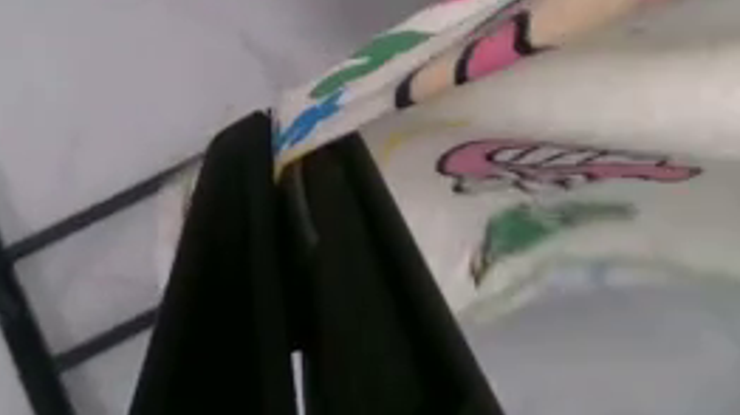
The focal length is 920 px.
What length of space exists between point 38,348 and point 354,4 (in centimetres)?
57.4

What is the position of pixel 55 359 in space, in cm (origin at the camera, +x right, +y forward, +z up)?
(-33.8, 96.0, -16.5)

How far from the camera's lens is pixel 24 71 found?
109.9cm

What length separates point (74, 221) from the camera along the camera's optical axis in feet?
3.347

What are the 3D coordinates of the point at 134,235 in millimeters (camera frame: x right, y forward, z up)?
(-268, 1029, -32)

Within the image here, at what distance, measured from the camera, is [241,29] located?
1145 mm

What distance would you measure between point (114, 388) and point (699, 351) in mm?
610

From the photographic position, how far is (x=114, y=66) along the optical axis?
111.1cm

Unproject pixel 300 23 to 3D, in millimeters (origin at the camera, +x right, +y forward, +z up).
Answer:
(-88, 1156, 233)

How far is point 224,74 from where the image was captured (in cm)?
112.0

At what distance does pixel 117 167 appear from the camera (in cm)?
106.0

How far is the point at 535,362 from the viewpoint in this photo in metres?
1.022

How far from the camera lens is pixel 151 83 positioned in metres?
1.107

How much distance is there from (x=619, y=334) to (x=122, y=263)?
54.1 cm

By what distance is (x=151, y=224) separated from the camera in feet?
3.397
